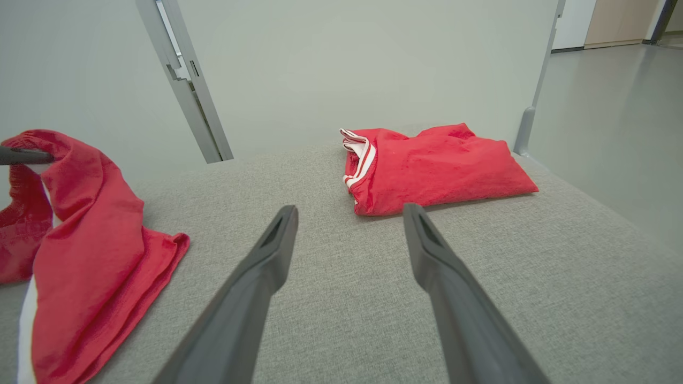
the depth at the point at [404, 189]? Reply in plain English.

Approximately 10.7 inches.

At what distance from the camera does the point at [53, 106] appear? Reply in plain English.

Approximately 22.9 inches.

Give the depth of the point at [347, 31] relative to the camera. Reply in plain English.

The camera is 25.2 inches from the point at [347, 31].

